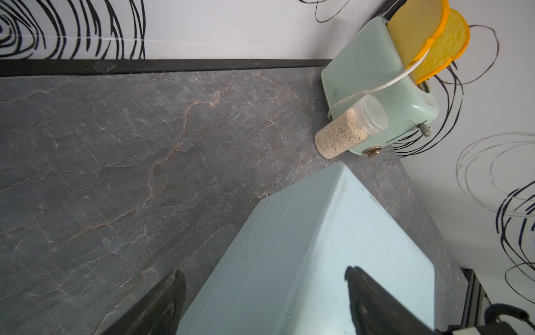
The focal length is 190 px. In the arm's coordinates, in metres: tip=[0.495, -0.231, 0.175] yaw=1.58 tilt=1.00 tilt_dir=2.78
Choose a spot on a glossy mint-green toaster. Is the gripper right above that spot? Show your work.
Glossy mint-green toaster: at (366, 64)
Going straight down, the gripper lands at: (199, 267)
Gap right in the picture ≈ 0.246 m
Gap up in the picture ≈ 0.335 m
Picture right, in the arm's axes = (cos(yaw), sin(yaw)) = (cos(1.58), sin(1.58)) = (-0.009, 1.000)
Picture up, in the arm's axes = (-sin(yaw), cos(yaw)) = (-1.000, -0.009)
Move = gap right × picture right + gap up × picture up = 0.246 × (-0.009, 1.000) + 0.335 × (-1.000, -0.009) = (-0.337, 0.243) m
New position = tip + move = (0.495, -0.231) + (-0.337, 0.243) = (0.158, 0.012) m
Distance to move = √((-0.337)² + 0.243²) = 0.415 m
Lined up (within 0.02 m)? 0.415 ≥ 0.02, so no
